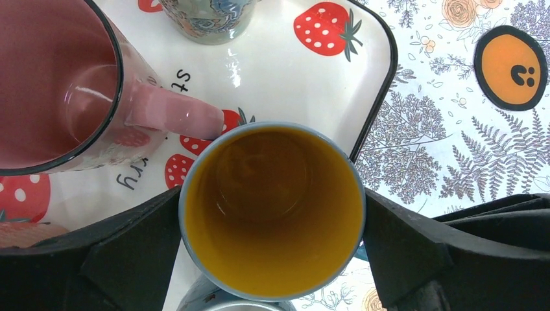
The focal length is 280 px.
The point at 206,28 — depth? (in centimeters)
Maybe 19.7 cm.
Check which of the blue mug at 272,207 and the orange coaster at 510,68 is farther from the camera.
That's the orange coaster.
Which is the closer of the two, the strawberry tray at 379,78 or the point at 21,261?
The point at 21,261 is in front.
